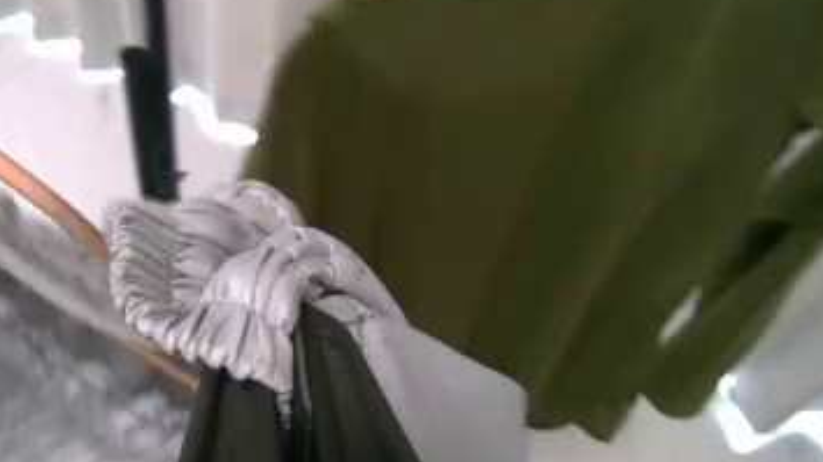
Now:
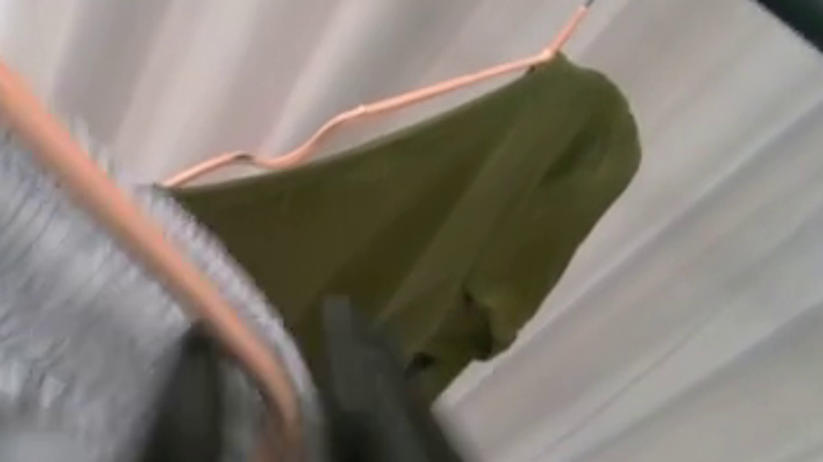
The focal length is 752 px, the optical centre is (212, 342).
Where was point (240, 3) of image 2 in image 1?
out of view
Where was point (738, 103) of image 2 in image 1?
out of view
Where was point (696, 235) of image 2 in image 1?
out of view
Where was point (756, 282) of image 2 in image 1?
out of view
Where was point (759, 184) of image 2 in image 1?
out of view
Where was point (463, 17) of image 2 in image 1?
out of view
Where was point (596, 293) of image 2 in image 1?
out of view
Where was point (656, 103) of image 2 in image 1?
out of view
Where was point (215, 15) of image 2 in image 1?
out of view
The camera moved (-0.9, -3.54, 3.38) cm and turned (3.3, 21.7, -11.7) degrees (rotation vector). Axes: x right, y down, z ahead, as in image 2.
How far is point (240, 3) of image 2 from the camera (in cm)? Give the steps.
Same point in image 1: out of view, so can't triangulate
Depth: about 108.6 cm
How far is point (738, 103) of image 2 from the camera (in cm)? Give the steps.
Same point in image 1: out of view, so can't triangulate
Depth: about 80.6 cm
